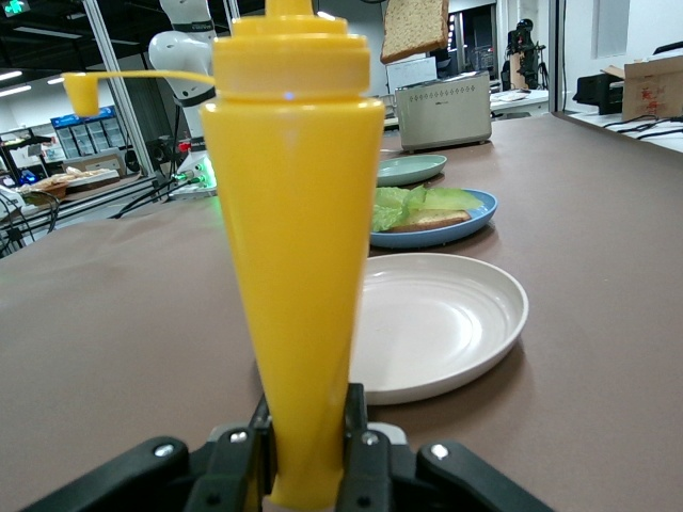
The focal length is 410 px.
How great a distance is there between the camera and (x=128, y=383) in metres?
0.318

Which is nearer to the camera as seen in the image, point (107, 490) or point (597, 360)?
point (107, 490)

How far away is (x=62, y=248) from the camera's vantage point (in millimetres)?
803

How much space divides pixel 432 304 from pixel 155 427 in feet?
0.718

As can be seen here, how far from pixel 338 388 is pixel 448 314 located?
0.214 m

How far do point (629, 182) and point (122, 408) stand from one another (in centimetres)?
66.1

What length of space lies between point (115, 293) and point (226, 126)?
50.6 cm

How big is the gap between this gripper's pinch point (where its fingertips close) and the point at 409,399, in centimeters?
7.7

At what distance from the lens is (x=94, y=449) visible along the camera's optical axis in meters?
0.255

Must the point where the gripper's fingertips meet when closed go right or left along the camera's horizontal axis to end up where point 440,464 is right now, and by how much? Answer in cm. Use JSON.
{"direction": "right", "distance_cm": 3.5}

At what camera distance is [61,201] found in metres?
1.630

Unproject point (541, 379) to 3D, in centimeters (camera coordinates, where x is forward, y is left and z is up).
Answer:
(24.2, -11.7, -7.2)

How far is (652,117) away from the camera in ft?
3.398

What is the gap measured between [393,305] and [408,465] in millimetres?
236

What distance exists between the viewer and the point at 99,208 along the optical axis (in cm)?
166.6

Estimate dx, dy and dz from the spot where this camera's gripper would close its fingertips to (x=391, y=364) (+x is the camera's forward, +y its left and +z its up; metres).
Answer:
(0.109, -0.042, -0.011)

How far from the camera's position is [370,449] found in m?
0.112

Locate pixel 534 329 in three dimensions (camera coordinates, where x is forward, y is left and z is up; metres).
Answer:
(0.292, -0.135, -0.051)

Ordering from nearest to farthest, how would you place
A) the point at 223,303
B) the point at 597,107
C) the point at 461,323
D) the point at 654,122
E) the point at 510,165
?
the point at 461,323, the point at 223,303, the point at 510,165, the point at 654,122, the point at 597,107

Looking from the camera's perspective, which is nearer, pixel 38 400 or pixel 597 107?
pixel 38 400

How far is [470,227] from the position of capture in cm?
45.7

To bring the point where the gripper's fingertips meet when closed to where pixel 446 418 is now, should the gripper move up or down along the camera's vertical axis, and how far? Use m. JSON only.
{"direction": "down", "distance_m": 0.029}

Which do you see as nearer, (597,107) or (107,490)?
(107,490)

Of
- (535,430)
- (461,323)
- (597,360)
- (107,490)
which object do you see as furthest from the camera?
(461,323)

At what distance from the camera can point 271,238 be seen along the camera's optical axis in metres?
0.094

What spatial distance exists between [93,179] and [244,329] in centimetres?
189.0

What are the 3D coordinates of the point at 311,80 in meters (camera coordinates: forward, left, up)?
(0.082, 0.007, 0.035)
